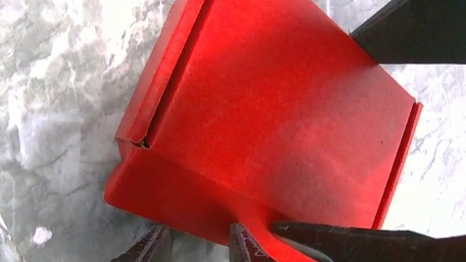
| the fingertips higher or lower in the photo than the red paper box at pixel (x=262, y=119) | Lower. |
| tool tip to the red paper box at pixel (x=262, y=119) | 49mm. |
